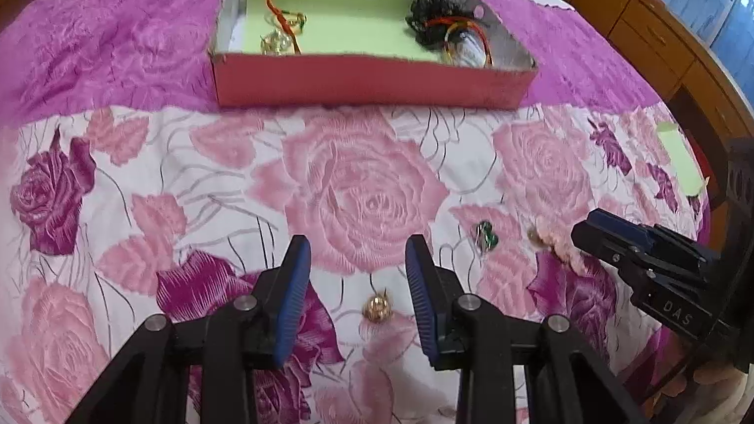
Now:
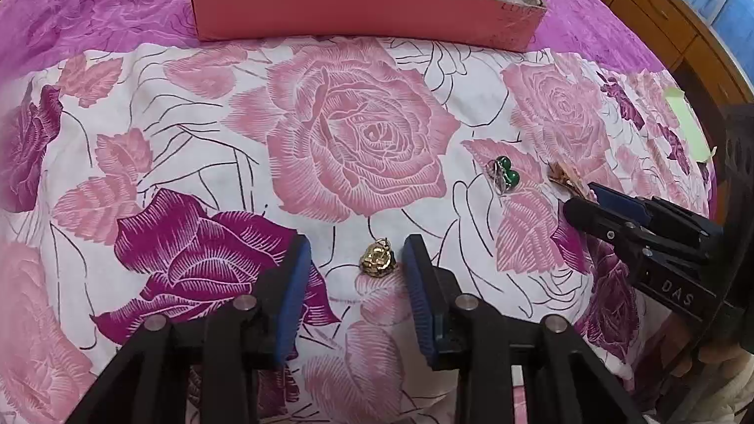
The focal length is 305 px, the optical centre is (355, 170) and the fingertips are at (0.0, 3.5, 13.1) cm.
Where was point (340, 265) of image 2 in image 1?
[347, 311]
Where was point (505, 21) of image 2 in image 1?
[498, 85]
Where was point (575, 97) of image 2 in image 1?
[561, 152]
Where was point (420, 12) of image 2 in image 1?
[419, 85]
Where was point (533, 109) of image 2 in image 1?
[518, 170]
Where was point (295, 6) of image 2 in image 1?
[307, 82]
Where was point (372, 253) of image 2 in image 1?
[373, 302]
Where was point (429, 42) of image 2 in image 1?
[427, 108]
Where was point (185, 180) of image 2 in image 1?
[217, 245]
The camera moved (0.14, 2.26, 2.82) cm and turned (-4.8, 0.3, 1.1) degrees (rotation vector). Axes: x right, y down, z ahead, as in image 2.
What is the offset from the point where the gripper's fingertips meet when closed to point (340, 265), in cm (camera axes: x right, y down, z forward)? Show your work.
Match in image 1: (347, 311)
Lens distortion: too large to triangulate
Depth ≈ 11.1 cm
Right of the camera ≈ -0.6 cm
Down from the camera ≈ 3.6 cm
From the fingertips = (right, down, depth) - fingertips = (-0.6, 3.6, 11.1) - (0.0, 3.5, 13.1) = (-0.6, 0.1, -2.0) cm
Between the fingers? yes
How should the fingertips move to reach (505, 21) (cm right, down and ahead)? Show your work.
Match in image 1: (498, 85)
Lens distortion: too large to triangulate
Depth ≈ 19.4 cm
Right of the camera ≈ 11.6 cm
Down from the camera ≈ -11.5 cm
From the fingertips = (right, down, depth) - fingertips = (11.6, -11.5, 19.4) - (0.0, 3.5, 13.1) = (11.6, -15.0, 6.3) cm
Between the fingers? no
